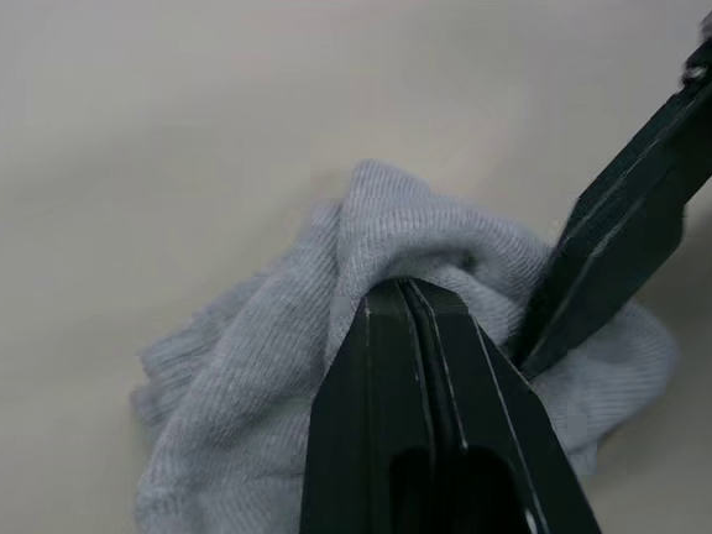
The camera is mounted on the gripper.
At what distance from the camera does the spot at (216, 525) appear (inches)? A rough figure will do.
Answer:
3 inches.
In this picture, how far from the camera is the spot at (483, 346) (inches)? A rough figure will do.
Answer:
3 inches.
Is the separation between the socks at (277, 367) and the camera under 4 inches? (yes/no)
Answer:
Yes.
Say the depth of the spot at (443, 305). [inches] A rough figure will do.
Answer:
3 inches.
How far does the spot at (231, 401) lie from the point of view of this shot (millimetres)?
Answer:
82 millimetres.
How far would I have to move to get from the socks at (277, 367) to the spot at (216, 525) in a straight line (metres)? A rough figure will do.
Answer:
0.03 metres.
